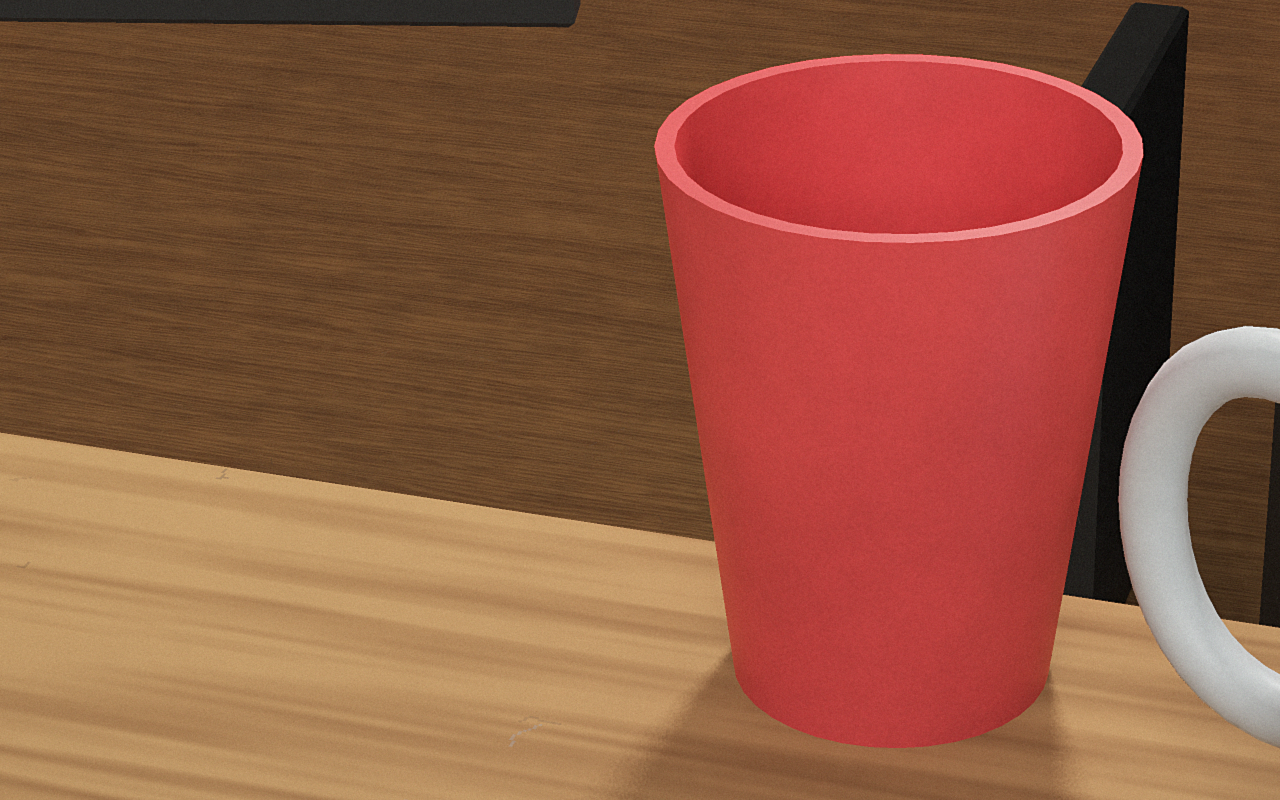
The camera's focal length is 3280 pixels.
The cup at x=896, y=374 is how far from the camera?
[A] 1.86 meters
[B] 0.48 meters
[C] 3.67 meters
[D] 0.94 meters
B
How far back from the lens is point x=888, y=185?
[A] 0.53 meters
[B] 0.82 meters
A
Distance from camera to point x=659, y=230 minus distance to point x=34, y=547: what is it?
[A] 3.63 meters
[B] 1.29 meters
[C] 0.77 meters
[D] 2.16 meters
D
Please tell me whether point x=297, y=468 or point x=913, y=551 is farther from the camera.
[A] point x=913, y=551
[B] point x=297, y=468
B
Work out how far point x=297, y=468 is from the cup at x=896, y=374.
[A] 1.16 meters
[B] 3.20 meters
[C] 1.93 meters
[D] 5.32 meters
C
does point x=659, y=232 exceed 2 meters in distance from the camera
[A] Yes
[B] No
A
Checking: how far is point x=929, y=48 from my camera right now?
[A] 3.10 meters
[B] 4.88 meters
A
